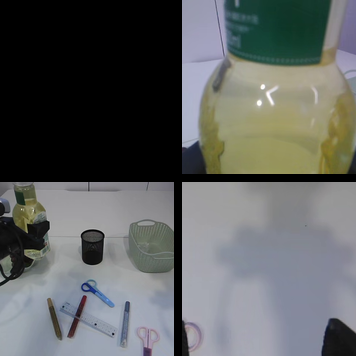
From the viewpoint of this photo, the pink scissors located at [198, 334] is 13.3 inches away.
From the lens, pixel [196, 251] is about 13.9 inches away.
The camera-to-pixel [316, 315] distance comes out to 13.4 inches.
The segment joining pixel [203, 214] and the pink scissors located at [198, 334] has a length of 6.1 inches.
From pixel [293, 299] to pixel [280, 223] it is 3.9 inches.
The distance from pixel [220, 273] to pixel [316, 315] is 5.1 inches.
